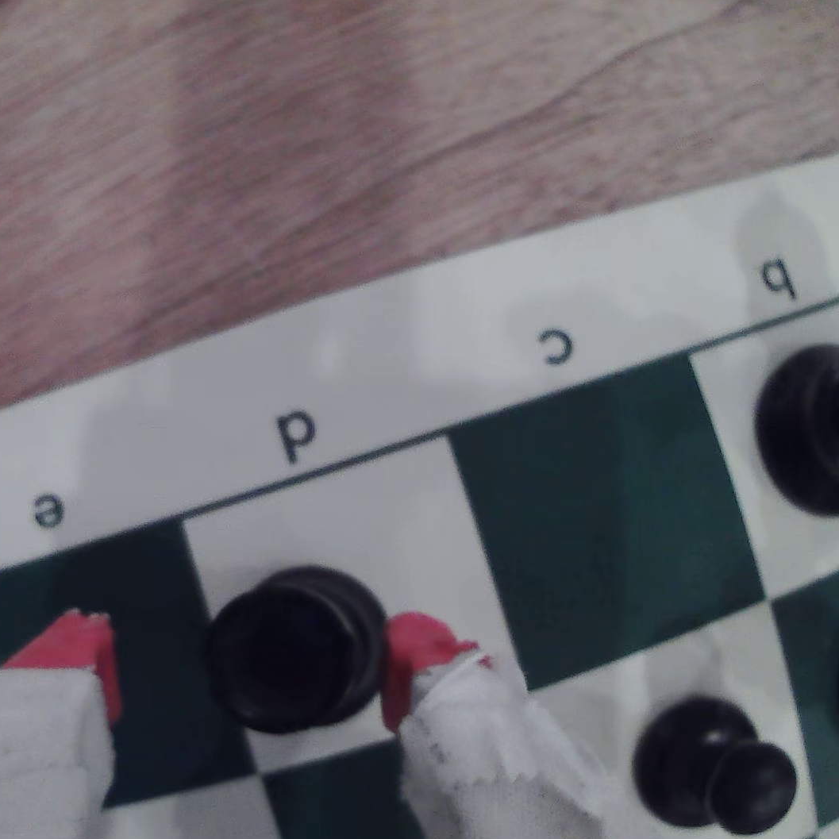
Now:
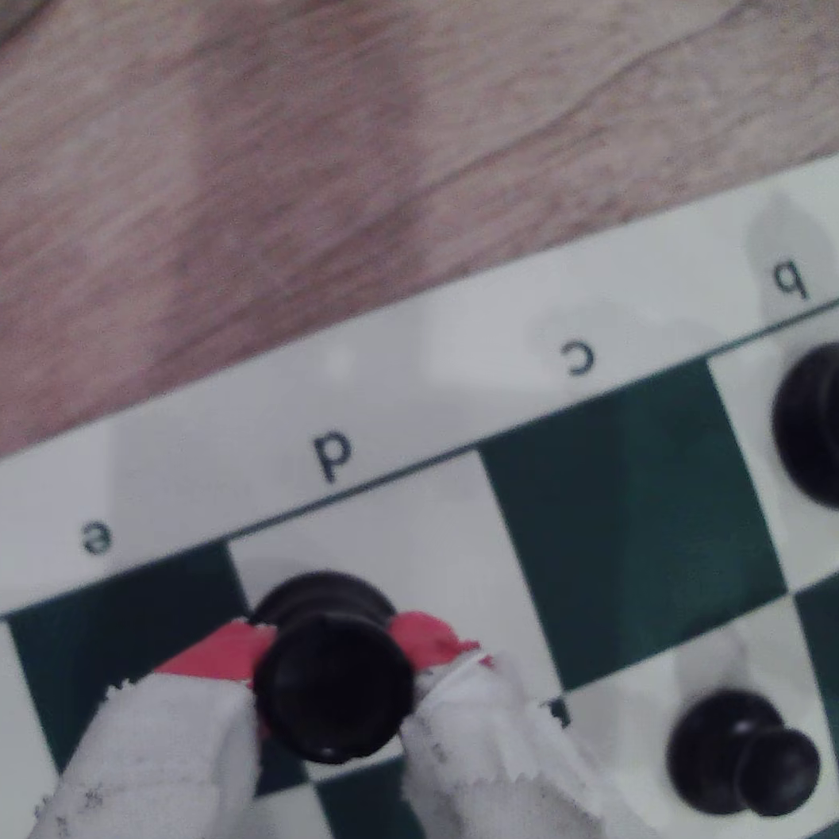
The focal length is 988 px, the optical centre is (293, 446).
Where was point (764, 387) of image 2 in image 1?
[748, 387]
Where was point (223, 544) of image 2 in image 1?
[177, 522]
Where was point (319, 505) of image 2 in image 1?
[280, 486]
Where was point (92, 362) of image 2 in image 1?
[54, 330]
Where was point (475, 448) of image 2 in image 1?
[444, 435]
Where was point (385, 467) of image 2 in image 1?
[350, 449]
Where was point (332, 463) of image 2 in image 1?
[296, 443]
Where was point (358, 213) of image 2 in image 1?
[335, 189]
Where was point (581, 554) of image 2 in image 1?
[551, 549]
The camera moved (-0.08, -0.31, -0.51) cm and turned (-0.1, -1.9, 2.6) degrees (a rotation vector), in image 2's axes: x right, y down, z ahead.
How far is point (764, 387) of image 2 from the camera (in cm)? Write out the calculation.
Match in image 1: (748, 387)
Lens distortion: too large to triangulate
Estimated depth ≈ 13.1 cm
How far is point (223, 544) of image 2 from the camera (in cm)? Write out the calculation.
Match in image 1: (177, 522)
Lens distortion: small
Corrected for the turn = (177, 522) rotated by (0.1, 1.9, -2.6) degrees = (214, 524)
Disparity in y = 524 − 544 = -20 px
Pixels from centre = 524 − 446 = 78 px
Depth = (focal length × move down − pixels from centre × move ahead) / disparity = (988 × (-0.31) − 78 × (-0.51)) / (-20) = (-306.28 − (-39.78)) / (-20) = -266.5 / (-20) = 13.3 cm
